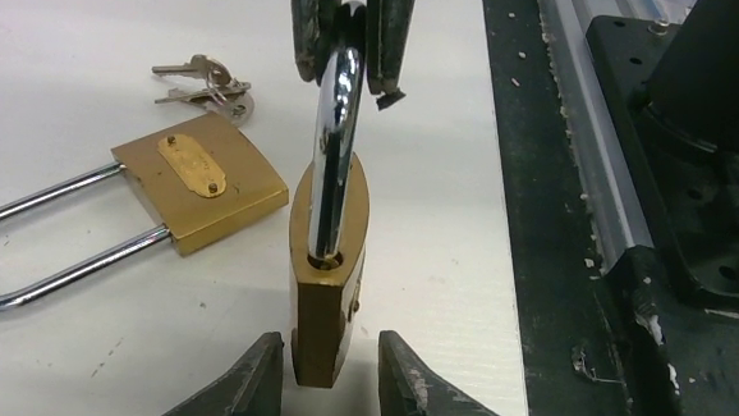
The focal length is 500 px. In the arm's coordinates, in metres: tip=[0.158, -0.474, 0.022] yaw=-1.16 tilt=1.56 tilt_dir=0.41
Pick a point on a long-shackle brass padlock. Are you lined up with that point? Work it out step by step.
Long-shackle brass padlock: at (206, 182)
Spot straight below the gripper: (329, 341)
Offset right in the image ≈ -0.045 m
Offset up in the image ≈ 0.060 m
Image right, in the arm's axes = (cos(yaw), sin(yaw)) = (cos(-1.16), sin(-1.16)) = (0.399, -0.917)
Image up, in the arm's axes = (-sin(yaw), cos(yaw)) = (0.917, 0.399)
Move = offset right × image right + offset up × image up = -0.045 × (0.399, -0.917) + 0.060 × (0.917, 0.399) = (0.037, 0.065) m
Target = tip + move = (0.158, -0.474) + (0.037, 0.065) = (0.195, -0.409) m
Distance to move = √(0.037² + 0.065²) = 0.075 m
Lined up (within 0.02 m)? 0.075 ≥ 0.02, so no
